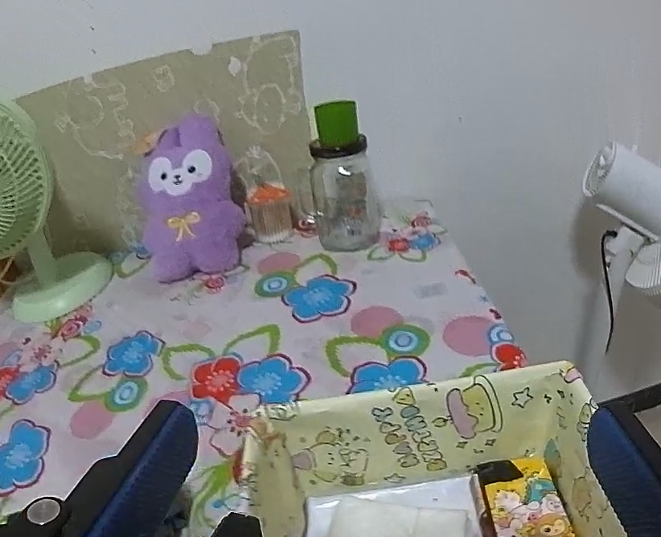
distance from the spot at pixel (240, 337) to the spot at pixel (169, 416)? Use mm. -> 413 mm.
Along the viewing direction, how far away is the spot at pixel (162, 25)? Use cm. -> 60.8 cm.
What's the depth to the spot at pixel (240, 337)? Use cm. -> 51.1 cm.
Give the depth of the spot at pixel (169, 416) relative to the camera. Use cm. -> 10.5 cm.
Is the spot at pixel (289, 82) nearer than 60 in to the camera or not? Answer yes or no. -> Yes.
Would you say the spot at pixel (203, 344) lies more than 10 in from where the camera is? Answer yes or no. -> Yes.
